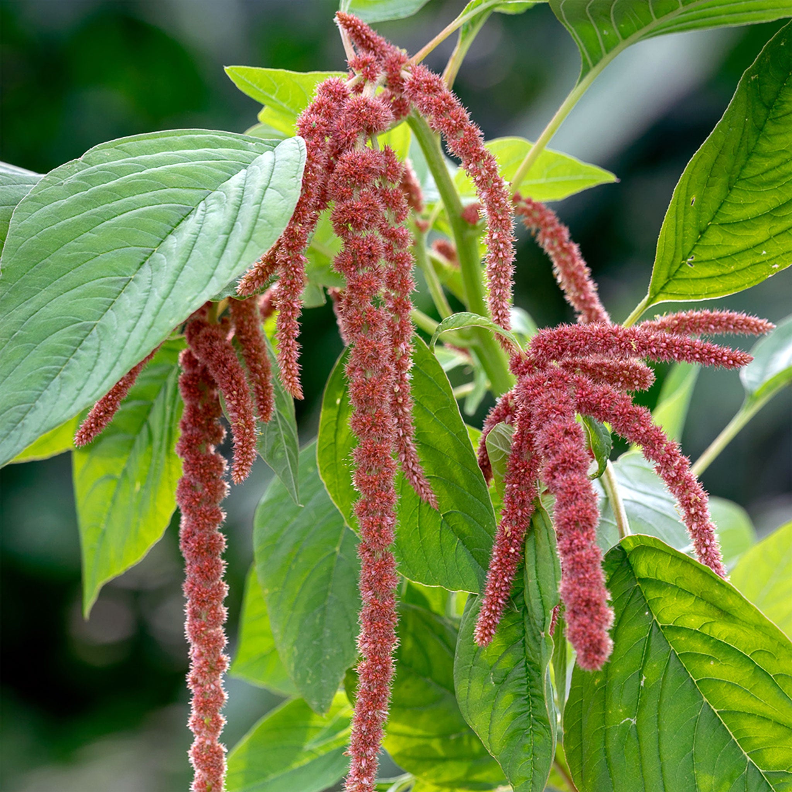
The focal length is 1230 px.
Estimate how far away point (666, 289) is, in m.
0.418
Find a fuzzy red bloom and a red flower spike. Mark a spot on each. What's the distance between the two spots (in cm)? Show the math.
Fuzzy red bloom: pixel (480, 176), depth ≈ 37.4 cm
Red flower spike: pixel (572, 515), depth ≈ 32.4 cm
Difference across the image ≈ 10.1 cm
Depth difference = 37.4 − 32.4 = 5.0 cm
Straight-line distance = √(difference across the image² + depth difference²) = √(10.1² + 5.0²) = 11.3 cm
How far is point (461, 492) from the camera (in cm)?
37.9
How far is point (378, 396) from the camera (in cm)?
34.9
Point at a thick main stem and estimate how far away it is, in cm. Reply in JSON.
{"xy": [466, 257], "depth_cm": 45.5}
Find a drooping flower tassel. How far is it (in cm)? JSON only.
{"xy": [108, 405], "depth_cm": 37.9}
